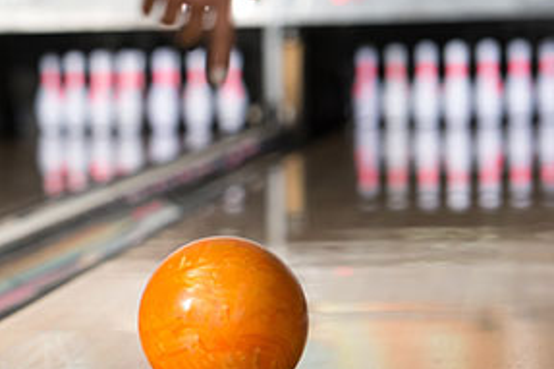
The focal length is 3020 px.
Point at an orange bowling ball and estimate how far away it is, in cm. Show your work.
Position in the image: (222, 321)
Edge pixels: (151, 277), (294, 366)
Apparent span = sqrt((294 - 151)^2 + (366 - 277)^2) = 168 px
Physical span ≈ 21.6 cm
Distance = focal length * physical span / apparent span = 3020 * 21.6 / 168 = 388.3 cm
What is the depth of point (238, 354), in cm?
382.6
